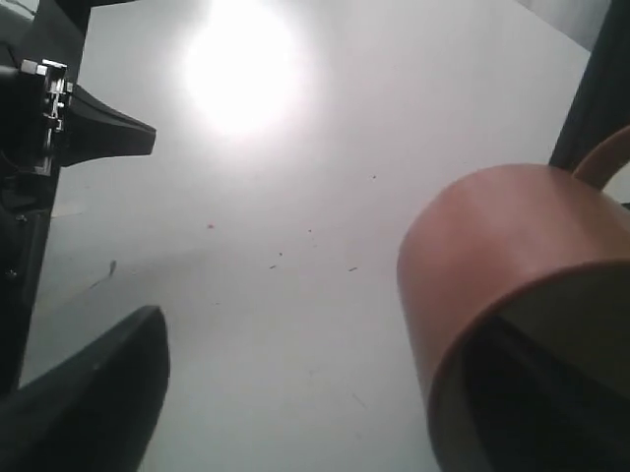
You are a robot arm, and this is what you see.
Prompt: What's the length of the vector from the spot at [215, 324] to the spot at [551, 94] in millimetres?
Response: about 525 mm

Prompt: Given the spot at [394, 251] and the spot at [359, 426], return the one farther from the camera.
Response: the spot at [394, 251]

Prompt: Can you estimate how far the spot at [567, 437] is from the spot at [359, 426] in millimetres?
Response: about 296 mm

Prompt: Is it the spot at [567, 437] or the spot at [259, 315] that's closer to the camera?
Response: the spot at [567, 437]

